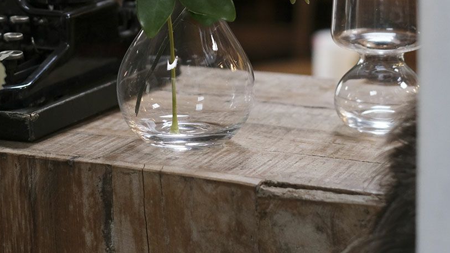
[request] How far from the camera would you say point (213,14) is? Roughly is fine.
[reply] 1.2 meters
[request] What's the range from the camera to the black typewriter at (37,32)? Roughly is fine.
[reply] 1.4 meters
[request] The black typewriter at (37,32) to the glass tumbler at (376,36), how far? Roughly is fine.
[reply] 0.4 meters
[request] What's the z-distance of the glass tumbler at (376,36) from the camera? Roughly is fine.
[reply] 1.3 meters
[request] Does point (294,206) appear deeper in the image than point (103,94)?
[reply] Nope
[request] Let me know the depth of the round glass vase at (186,84). Roughly is fine.
[reply] 1.3 meters
[request] Less than 3 meters from the camera: is that where point (22,179) is?
[reply] Yep
